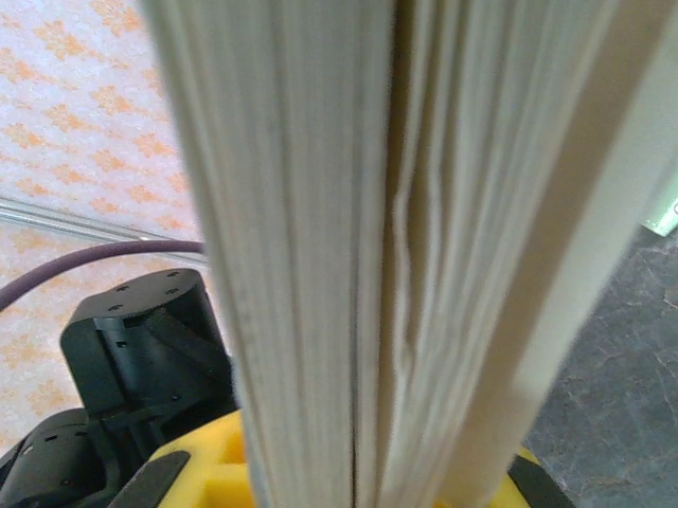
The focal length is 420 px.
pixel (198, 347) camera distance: 208 mm
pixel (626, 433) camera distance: 215 mm
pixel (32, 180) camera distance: 746 mm
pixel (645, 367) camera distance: 214 mm
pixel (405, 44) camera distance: 44 mm
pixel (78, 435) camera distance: 230 mm
